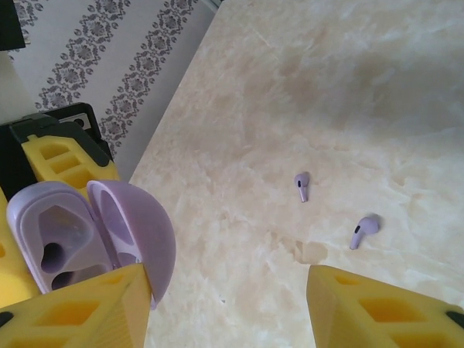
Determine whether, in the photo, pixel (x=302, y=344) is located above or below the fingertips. Below.
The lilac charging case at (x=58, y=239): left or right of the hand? Left.
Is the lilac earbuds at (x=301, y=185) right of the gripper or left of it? Right.
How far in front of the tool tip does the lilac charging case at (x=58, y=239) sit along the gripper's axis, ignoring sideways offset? Approx. 5 mm.
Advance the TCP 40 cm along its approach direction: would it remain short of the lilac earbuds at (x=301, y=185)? No.
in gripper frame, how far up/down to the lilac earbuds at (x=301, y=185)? 94 mm down.
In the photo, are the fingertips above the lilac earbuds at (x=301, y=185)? No.
